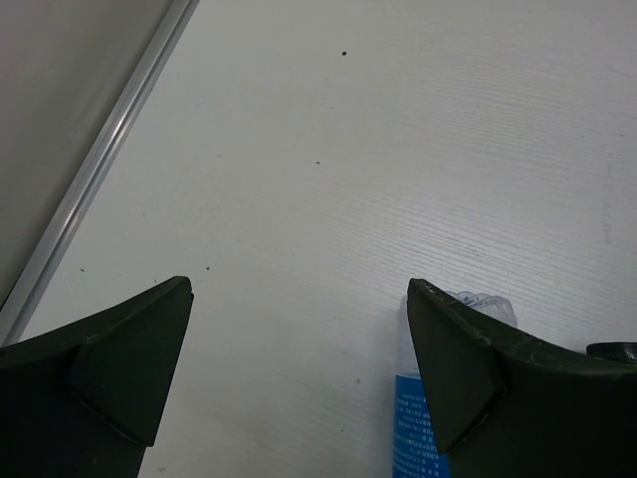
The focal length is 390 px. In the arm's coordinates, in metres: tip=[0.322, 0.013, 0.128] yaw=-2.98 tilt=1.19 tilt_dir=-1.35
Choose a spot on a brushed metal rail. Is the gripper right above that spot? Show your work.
Brushed metal rail: at (34, 279)
Where the gripper would land: (330, 321)
Error right in the image ~ -0.268 m
Error up in the image ~ 0.043 m
Image right, in the arm's axes = (cos(yaw), sin(yaw)) = (cos(-2.98), sin(-2.98)) = (-0.987, -0.161)
Image up, in the arm's axes = (-sin(yaw), cos(yaw)) = (0.161, -0.987)
Move = error right * image right + error up * image up = -0.268 * (-0.987, -0.161) + 0.043 * (0.161, -0.987) = (0.271, 0.001) m
New position = tip + move = (0.322, 0.013) + (0.271, 0.001) = (0.593, 0.014) m
Distance to move = sqrt(0.271**2 + 0.001**2) = 0.271 m
Lined up (within 0.02 m)? 0.271 >= 0.02, so no
